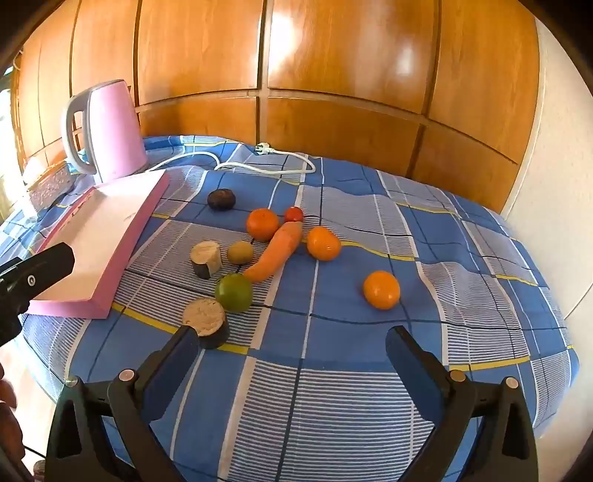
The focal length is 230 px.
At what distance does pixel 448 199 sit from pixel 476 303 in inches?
12.51

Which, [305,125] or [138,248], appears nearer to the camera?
[138,248]

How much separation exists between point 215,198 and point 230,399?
263 millimetres

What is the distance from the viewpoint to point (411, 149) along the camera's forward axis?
0.463m

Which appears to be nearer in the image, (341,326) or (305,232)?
(341,326)

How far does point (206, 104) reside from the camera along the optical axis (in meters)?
0.449

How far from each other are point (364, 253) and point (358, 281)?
0.051 metres

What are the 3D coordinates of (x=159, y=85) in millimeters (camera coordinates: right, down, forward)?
(-358, -472, 402)

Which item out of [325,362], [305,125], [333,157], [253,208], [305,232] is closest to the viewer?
[325,362]

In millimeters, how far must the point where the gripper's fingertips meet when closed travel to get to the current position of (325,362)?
62

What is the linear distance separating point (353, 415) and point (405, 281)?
16.5 cm

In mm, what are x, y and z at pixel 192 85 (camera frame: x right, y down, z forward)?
(-249, -438, 412)

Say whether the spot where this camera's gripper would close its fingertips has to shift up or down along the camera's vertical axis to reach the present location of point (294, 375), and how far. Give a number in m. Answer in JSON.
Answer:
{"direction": "down", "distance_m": 0.051}

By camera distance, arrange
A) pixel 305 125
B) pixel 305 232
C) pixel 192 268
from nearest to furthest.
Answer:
1. pixel 192 268
2. pixel 305 232
3. pixel 305 125

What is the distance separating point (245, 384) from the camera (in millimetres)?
147

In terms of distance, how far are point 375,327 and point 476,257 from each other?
264 millimetres

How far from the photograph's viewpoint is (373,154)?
49.4cm

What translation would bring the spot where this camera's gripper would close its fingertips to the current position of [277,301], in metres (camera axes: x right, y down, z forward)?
(-0.014, 0.002, 0.079)

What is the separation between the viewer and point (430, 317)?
0.618ft

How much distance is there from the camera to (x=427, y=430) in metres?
0.116

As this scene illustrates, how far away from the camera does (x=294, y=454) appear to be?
11.1 cm

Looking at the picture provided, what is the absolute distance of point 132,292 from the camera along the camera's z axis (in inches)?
7.58

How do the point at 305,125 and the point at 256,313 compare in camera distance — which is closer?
the point at 256,313

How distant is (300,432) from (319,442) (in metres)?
0.015

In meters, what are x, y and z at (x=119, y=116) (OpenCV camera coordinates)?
(-0.354, -0.293, 0.298)

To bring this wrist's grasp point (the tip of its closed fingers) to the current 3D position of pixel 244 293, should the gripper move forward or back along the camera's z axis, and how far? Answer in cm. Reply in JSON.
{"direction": "forward", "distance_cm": 5.6}

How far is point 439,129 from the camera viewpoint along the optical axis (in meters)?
0.408
